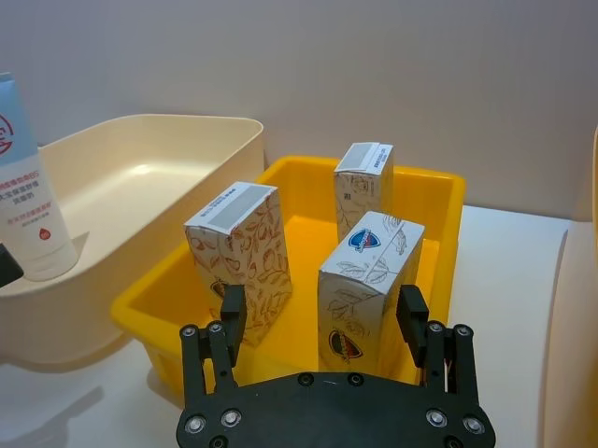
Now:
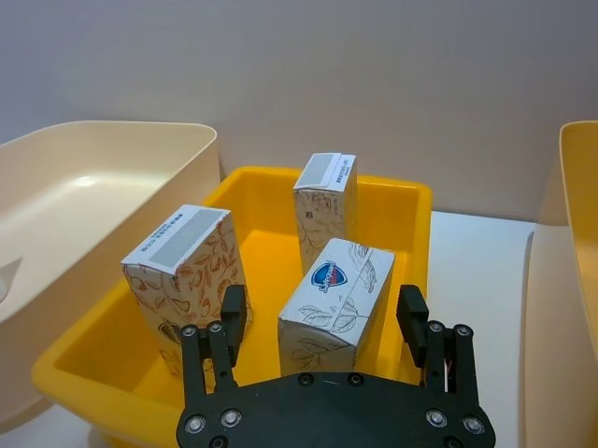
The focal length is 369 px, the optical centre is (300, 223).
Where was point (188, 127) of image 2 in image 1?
[236, 121]
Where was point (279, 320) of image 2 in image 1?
[320, 272]
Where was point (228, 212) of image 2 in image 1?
[275, 188]
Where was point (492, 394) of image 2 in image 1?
[516, 370]
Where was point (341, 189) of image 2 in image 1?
[378, 173]
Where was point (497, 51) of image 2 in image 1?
[537, 49]
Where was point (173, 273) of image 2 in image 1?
[228, 233]
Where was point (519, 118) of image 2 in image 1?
[558, 114]
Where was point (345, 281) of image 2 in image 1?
[378, 244]
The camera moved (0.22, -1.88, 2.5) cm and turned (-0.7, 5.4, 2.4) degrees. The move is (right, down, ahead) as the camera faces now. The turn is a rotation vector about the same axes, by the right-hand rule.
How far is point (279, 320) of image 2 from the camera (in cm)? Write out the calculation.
In image 1: (320, 272)
Lens distortion: small
With the camera's turn undone = (320, 272) rotated by (0.7, -5.4, -2.4) degrees = (287, 267)
Disparity in y = 267 - 320 = -53 px
Pixels from centre = 267 - 223 = 44 px
Depth = (focal length * move down - pixels from centre * move ahead) / disparity = (369 * (-1.88) - 44 * 2.5) / (-53) = (-693.72 - 110) / (-53) = -803.72 / (-53) = 15.2 cm
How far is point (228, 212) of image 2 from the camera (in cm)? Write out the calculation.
In image 1: (275, 188)
Lens distortion: small
With the camera's turn undone = (275, 188) rotated by (0.7, -5.4, -2.4) degrees = (238, 185)
Disparity in y = 185 - 212 = -27 px
Pixels from centre = 185 - 223 = -38 px
Depth = (focal length * move down - pixels from centre * move ahead) / disparity = (369 * (-1.88) - (-38) * 2.5) / (-27) = (-693.72 - (-95)) / (-27) = -598.72 / (-27) = 22.2 cm
